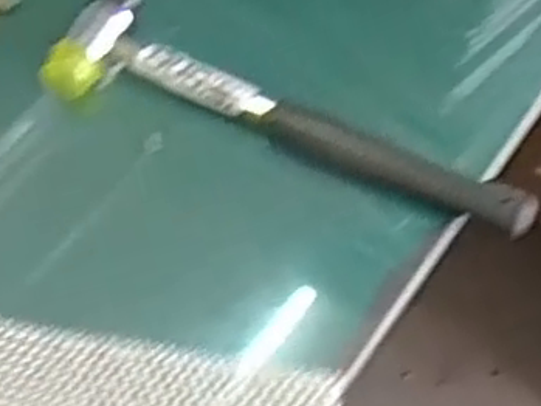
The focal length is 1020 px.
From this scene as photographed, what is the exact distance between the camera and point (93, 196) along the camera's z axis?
1.161 m

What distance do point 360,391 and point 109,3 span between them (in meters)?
0.867

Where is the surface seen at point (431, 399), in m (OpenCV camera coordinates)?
(0.191, 0.232, 1.204)

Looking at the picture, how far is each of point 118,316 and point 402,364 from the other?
0.355 metres

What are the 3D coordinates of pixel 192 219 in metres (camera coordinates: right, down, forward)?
(-0.088, 0.018, 1.160)

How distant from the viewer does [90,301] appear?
119.9 cm

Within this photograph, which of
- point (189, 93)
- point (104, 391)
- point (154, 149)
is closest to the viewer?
point (104, 391)

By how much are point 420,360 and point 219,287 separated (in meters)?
0.274

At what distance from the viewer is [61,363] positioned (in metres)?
0.446

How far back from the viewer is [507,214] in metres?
0.476

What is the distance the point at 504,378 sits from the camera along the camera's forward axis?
3.923 ft

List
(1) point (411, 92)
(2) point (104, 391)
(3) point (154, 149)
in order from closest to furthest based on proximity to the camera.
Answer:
(2) point (104, 391) < (1) point (411, 92) < (3) point (154, 149)

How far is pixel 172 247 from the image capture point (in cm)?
117.4

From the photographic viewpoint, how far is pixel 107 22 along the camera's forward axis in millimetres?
504

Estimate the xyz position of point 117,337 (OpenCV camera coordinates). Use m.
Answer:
(-0.180, 0.157, 1.203)

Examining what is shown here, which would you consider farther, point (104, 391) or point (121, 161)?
point (121, 161)

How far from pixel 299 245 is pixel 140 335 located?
0.223 m

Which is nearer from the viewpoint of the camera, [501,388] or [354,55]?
[354,55]

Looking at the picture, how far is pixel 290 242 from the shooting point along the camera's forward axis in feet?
3.774

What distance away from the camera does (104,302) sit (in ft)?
3.937

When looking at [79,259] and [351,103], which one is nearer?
[351,103]

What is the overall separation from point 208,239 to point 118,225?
106 millimetres

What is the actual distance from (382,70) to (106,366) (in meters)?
0.388
